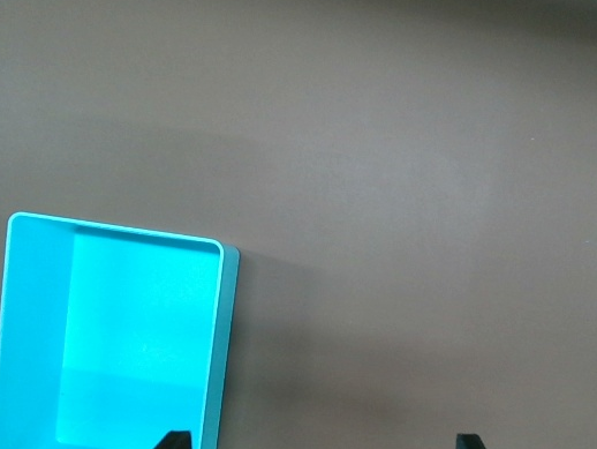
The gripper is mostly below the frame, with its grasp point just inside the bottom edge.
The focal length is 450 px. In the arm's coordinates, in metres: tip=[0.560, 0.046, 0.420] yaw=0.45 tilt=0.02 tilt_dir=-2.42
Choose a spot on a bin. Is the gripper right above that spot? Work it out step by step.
Bin: pixel (219, 373)
Spot straight below the gripper: (354, 289)
Offset right in the image ≈ -0.174 m
Offset up in the image ≈ -0.099 m
Image right, in the arm's axes = (cos(yaw), sin(yaw)) = (cos(0.45), sin(0.45)) = (0.900, 0.435)
Image up, in the arm's axes = (-sin(yaw), cos(yaw)) = (-0.435, 0.900)
Move = offset right × image right + offset up × image up = -0.174 × (0.900, 0.435) + (-0.099) × (-0.435, 0.900) = (-0.114, -0.165) m
Target = tip + move = (0.560, 0.046) + (-0.114, -0.165) = (0.446, -0.119) m
Distance to move = √((-0.114)² + (-0.165)²) = 0.201 m
Lined up (within 0.02 m)? 0.201 ≥ 0.02, so no
